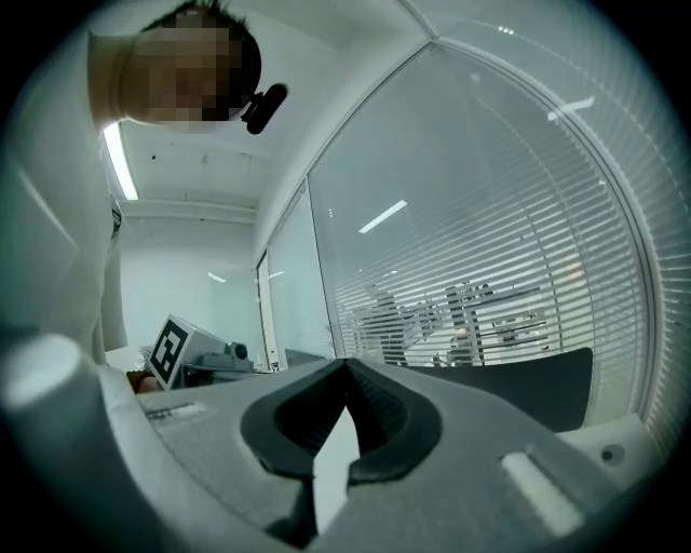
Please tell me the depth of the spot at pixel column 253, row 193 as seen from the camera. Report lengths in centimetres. 222.2
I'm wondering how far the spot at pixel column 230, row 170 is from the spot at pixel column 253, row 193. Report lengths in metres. 0.524
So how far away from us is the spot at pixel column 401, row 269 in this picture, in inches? 22.6
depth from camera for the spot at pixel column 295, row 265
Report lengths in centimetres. 124.2
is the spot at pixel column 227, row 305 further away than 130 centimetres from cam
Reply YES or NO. YES
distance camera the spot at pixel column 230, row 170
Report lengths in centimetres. 174.4
